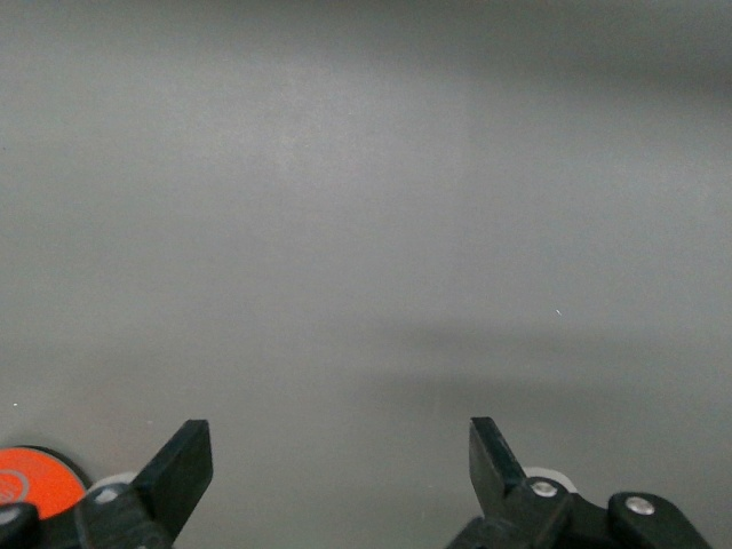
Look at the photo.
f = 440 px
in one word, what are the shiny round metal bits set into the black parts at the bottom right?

screws

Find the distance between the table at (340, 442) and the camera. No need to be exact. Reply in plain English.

In this image, the depth of the table at (340, 442) is roughly 59 centimetres.

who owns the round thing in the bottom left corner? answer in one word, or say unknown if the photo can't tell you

unknown

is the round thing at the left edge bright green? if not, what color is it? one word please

orange

